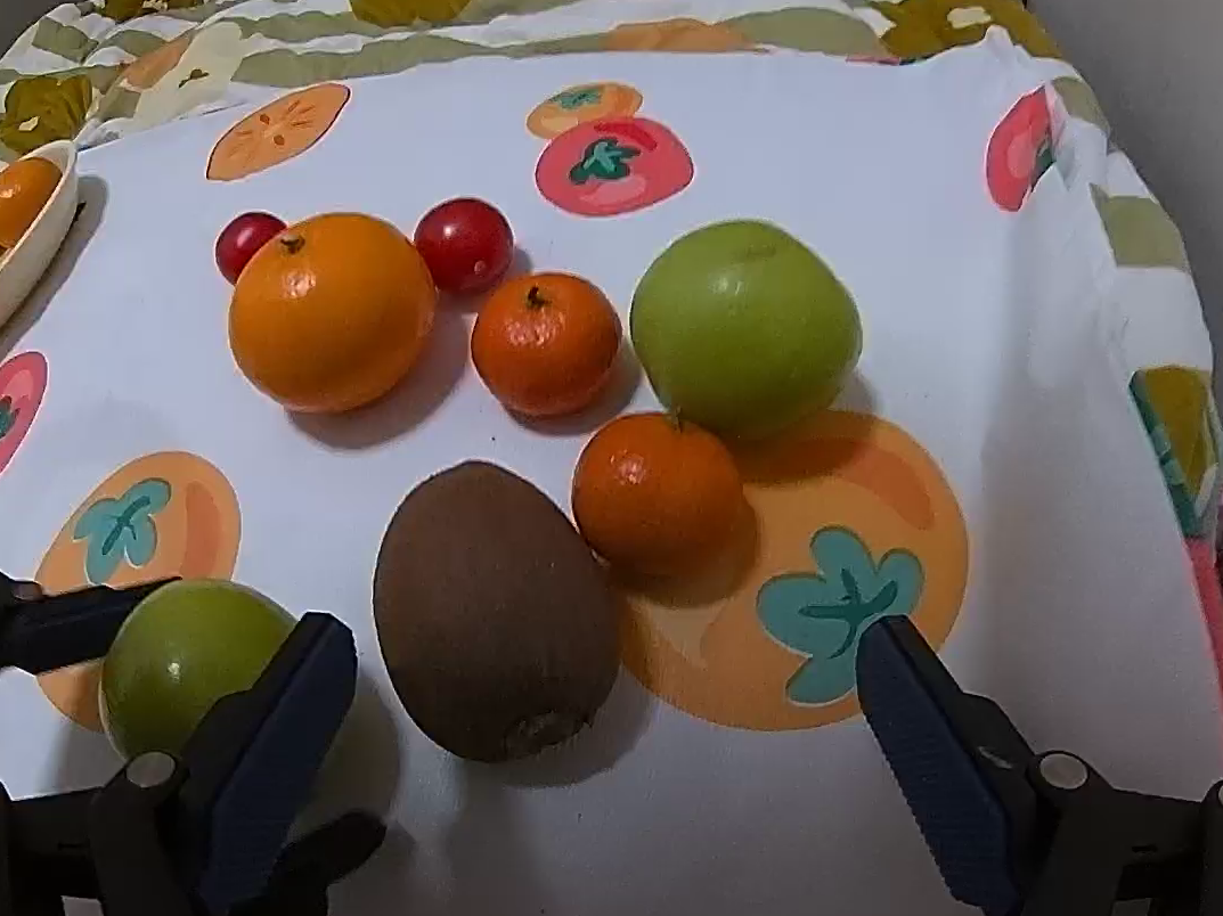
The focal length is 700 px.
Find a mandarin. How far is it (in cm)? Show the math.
Location: (659, 491)
Edge pixels: (623, 417), (689, 571)
Apparent size = √((689 - 623)² + (571 - 417)²) = 168 px
Actual size ≈ 3.5 cm
Depth = focal length · actual size / apparent size = 700 · 3.5 / 168 = 14.6 cm
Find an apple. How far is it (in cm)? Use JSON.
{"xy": [189, 660], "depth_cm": 11.4}
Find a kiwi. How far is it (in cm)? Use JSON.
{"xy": [494, 611], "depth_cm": 12.4}
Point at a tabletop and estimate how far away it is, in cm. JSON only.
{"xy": [714, 910], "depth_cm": 11.7}
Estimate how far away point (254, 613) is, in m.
0.129
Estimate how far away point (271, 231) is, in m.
0.227
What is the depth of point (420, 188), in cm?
25.7
